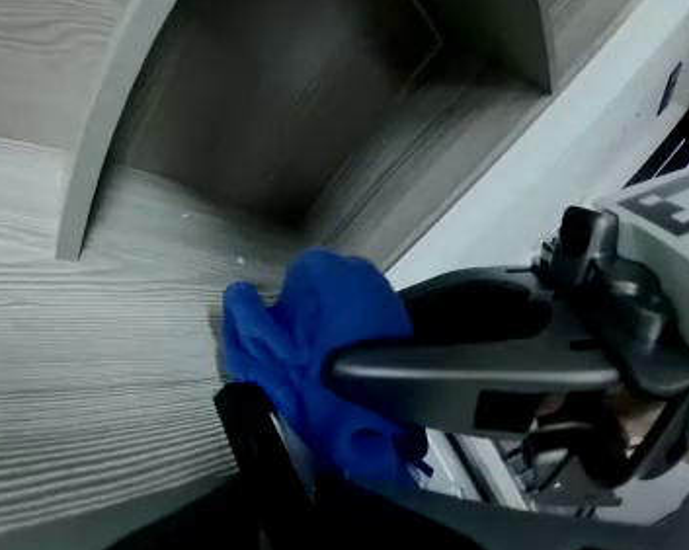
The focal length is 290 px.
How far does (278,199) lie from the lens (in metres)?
0.330

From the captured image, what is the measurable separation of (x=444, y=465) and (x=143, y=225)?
26.6 cm

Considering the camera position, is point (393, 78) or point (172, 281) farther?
point (393, 78)

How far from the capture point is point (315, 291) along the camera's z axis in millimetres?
118

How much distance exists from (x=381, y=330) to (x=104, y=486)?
0.356 ft

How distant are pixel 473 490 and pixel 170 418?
229mm

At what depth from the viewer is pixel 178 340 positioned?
11.9 centimetres

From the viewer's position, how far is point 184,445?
8.4cm

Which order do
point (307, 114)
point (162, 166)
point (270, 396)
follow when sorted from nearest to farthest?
1. point (270, 396)
2. point (162, 166)
3. point (307, 114)

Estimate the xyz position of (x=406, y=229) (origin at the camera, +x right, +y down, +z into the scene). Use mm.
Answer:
(60, -45, 291)

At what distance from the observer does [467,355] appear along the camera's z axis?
90mm

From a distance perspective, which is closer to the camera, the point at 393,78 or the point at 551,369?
the point at 551,369

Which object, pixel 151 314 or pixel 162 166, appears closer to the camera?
pixel 151 314

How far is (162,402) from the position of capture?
3.58 inches

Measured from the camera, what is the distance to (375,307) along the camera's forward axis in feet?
0.370

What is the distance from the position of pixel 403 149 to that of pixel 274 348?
0.887ft

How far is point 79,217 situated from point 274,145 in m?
0.215

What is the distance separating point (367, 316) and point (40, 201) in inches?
7.19

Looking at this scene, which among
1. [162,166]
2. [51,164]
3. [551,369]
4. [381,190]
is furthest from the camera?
[381,190]

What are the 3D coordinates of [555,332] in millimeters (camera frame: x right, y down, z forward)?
(75, 17, 95)

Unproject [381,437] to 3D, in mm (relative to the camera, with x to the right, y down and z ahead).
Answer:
(16, 60, 101)

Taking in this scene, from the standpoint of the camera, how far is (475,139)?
0.870 ft

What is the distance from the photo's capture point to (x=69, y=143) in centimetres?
16.0
